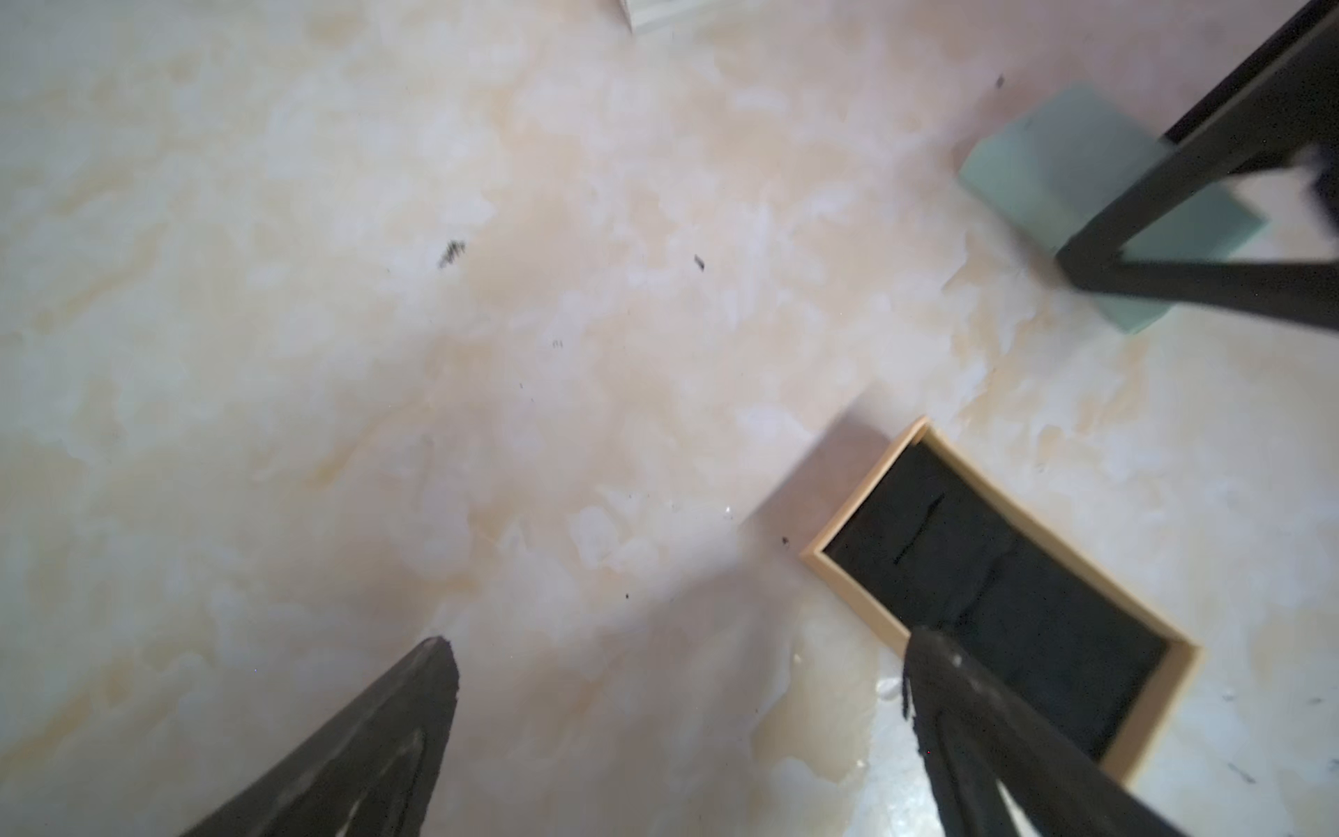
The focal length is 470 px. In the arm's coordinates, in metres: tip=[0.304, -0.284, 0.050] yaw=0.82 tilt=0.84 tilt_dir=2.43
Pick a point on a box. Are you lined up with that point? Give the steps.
Box: pixel (1028, 579)
Spot straight below the gripper: (683, 643)
Offset right in the image ≈ 0.090 m
Offset up in the image ≈ 0.016 m
Image right, in the arm's axes = (cos(yaw), sin(yaw)) = (cos(0.82), sin(0.82)) = (0.682, 0.731)
Image up, in the arm's axes = (-sin(yaw), cos(yaw)) = (-0.731, 0.682)
Move = offset right × image right + offset up × image up = 0.090 × (0.682, 0.731) + 0.016 × (-0.731, 0.682) = (0.050, 0.077) m
Goal = tip + move = (0.304, -0.284) + (0.050, 0.077) = (0.354, -0.207) m
Distance to move = √(0.050² + 0.077²) = 0.092 m
Lined up (within 0.02 m)? 0.092 ≥ 0.02, so no
